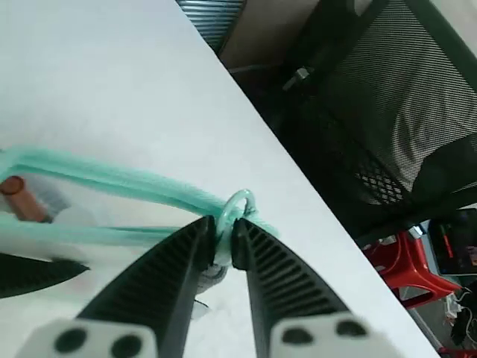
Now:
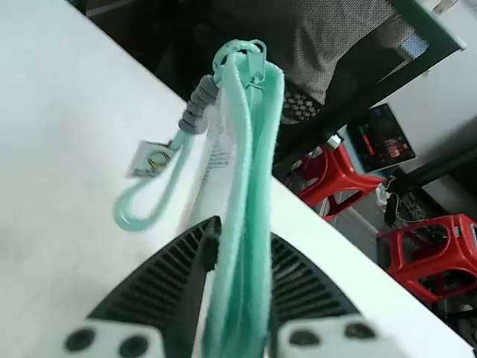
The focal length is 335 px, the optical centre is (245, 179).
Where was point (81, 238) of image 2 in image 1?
hidden
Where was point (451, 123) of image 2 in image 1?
out of view
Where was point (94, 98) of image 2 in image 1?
[268, 155]
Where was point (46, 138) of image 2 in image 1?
[234, 176]
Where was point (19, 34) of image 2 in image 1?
[231, 99]
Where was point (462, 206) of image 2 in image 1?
out of view
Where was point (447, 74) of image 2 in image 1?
out of view
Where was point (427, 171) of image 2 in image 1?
out of view
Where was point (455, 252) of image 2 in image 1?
out of view
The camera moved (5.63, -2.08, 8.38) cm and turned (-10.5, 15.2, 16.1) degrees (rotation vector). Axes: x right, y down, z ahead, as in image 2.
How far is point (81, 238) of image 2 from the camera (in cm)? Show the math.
Same point in image 1: hidden, so can't triangulate
Depth ≈ 30.4 cm
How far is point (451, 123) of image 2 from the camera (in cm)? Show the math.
Same point in image 1: out of view, so can't triangulate
Depth ≈ 211.5 cm
